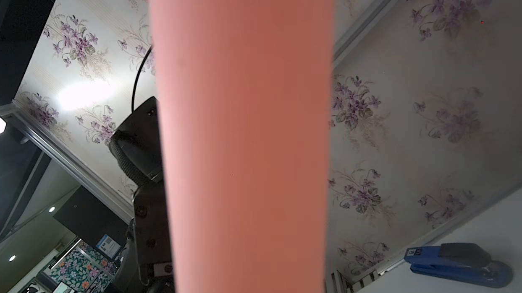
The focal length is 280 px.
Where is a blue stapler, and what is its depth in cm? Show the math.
Position in the image: (456, 261)
Endpoints: (456, 280), (463, 242)
Size in pixels = sqrt((463 - 456)**2 + (280 - 242)**2) = 39 px
True size ~ 6.7 cm
Depth = focal length * true size / size in pixels = 280 * 6.7 / 39 = 48.1 cm
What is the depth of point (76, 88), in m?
0.731
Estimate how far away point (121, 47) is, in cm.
66.8
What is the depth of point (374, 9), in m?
0.519
